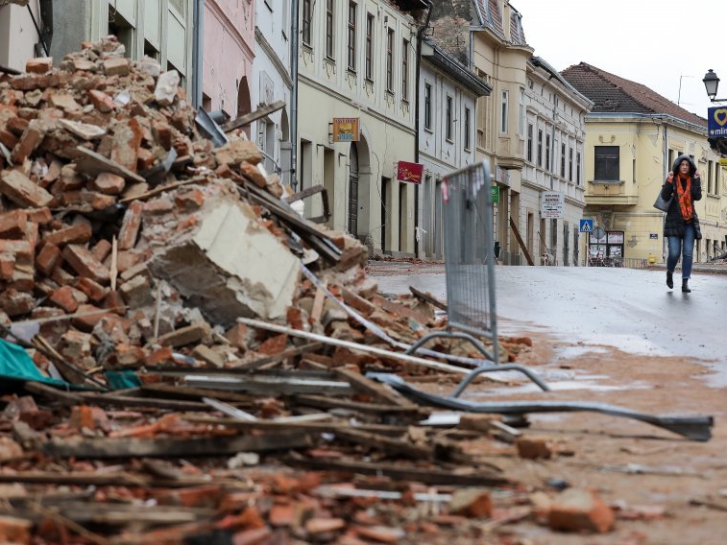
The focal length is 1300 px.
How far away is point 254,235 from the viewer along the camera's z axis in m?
9.07

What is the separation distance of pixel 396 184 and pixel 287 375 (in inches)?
1409

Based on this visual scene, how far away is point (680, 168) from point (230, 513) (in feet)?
50.5

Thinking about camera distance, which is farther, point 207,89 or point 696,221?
point 207,89

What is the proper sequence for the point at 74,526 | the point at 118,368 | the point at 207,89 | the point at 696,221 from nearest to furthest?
the point at 74,526 < the point at 118,368 < the point at 696,221 < the point at 207,89

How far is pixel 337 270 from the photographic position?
10343 millimetres

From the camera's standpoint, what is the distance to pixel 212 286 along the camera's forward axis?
8630mm

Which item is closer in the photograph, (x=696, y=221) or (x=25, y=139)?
(x=25, y=139)

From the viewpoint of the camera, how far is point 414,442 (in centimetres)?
512

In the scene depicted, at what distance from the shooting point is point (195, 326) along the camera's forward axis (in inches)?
326

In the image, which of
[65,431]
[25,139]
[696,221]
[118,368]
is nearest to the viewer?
[65,431]

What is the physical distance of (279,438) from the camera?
195 inches

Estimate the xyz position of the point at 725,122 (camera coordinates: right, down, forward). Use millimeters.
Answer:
(11999, -4981, 43156)

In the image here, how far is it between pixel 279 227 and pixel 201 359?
2.36 meters

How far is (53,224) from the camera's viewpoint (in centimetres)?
891

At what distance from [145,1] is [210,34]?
4.19 metres

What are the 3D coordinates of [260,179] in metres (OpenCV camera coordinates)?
(-0.84, -0.76, 10.62)

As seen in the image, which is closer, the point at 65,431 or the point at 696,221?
the point at 65,431

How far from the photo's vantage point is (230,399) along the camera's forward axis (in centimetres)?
638

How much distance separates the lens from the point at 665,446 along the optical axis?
5.38 m

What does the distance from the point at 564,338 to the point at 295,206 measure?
268cm

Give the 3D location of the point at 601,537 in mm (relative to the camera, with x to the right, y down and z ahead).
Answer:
(690, 770, 3773)

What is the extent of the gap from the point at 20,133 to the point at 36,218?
3.77ft
